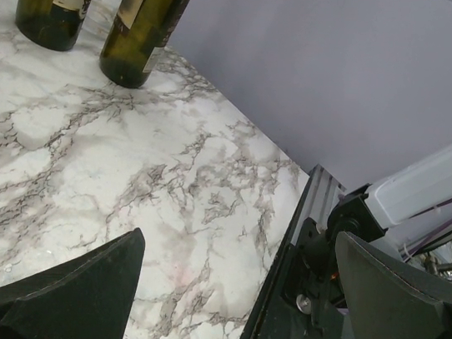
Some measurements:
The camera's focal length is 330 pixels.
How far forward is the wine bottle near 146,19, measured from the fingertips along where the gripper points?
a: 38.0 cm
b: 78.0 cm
a
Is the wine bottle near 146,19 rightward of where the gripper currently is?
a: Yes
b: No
b
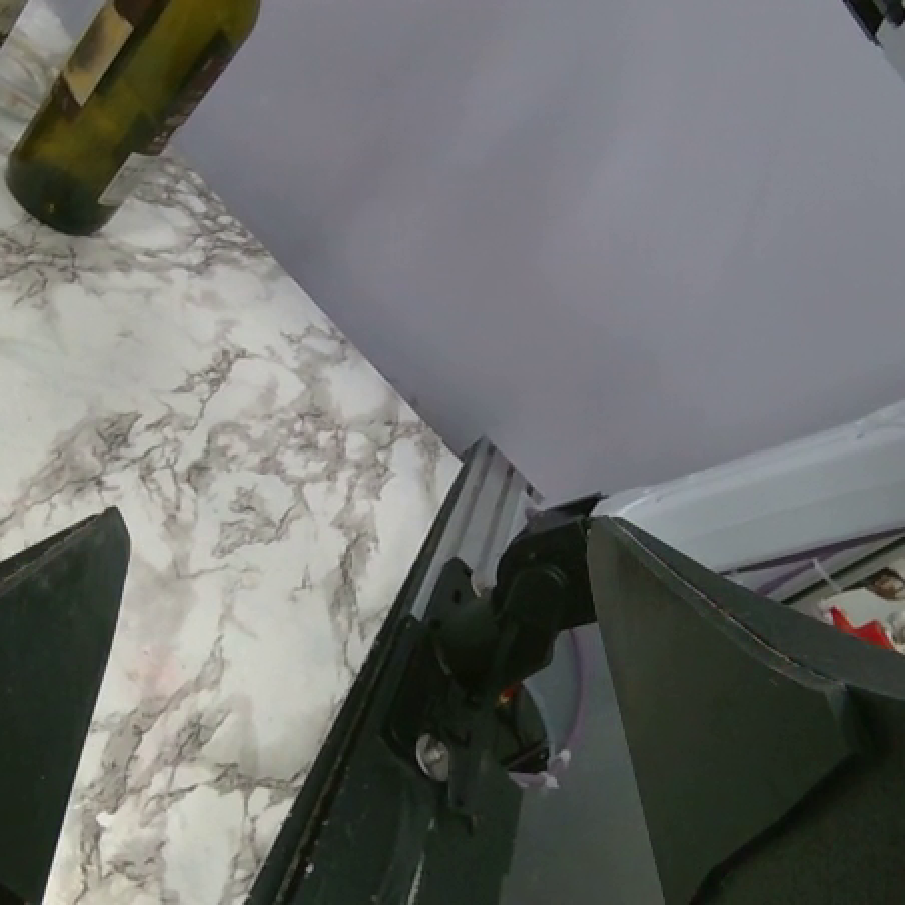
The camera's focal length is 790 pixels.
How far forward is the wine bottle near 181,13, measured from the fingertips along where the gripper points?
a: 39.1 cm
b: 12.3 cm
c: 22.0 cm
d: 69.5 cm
a
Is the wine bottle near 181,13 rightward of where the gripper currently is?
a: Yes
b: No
b
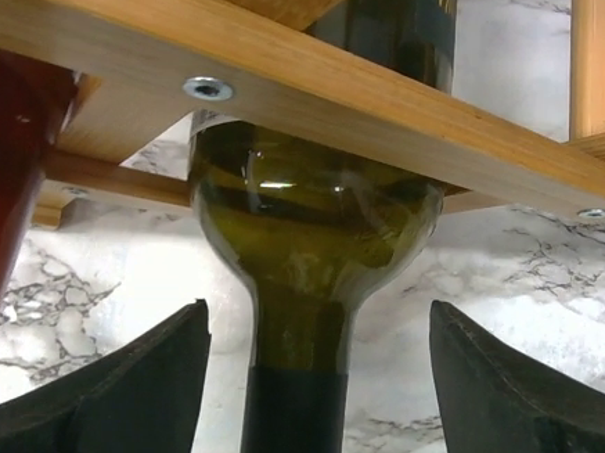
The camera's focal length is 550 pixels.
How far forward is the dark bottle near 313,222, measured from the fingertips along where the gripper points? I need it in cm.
1.0 cm.
